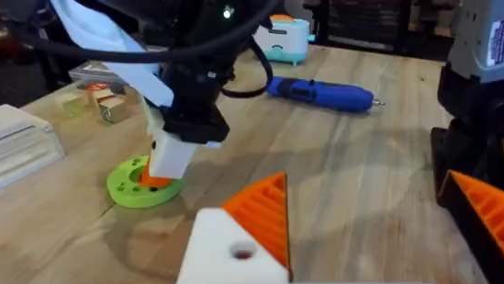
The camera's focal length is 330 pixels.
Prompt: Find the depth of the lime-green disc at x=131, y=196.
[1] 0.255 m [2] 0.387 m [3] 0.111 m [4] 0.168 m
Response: [2]

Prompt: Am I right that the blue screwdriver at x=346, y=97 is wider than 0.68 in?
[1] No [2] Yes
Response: [2]

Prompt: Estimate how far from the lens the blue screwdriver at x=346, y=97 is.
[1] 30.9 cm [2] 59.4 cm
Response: [2]

